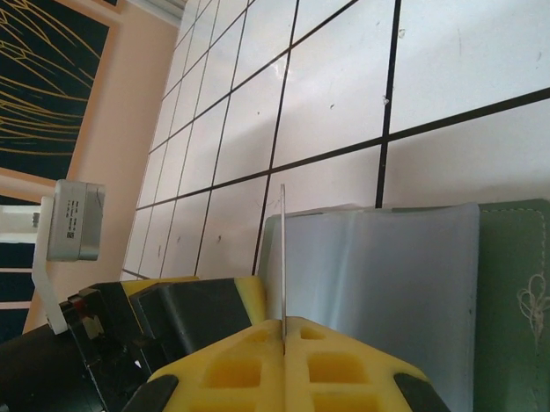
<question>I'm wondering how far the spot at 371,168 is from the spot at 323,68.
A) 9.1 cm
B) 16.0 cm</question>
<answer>A</answer>
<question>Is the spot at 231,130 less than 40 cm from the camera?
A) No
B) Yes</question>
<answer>B</answer>
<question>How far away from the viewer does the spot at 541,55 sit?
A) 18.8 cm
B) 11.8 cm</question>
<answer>B</answer>
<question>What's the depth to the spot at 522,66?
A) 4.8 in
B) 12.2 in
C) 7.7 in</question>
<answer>A</answer>
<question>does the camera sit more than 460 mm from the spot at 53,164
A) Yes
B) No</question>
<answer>A</answer>
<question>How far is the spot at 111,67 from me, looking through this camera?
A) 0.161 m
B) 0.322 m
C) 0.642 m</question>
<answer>C</answer>
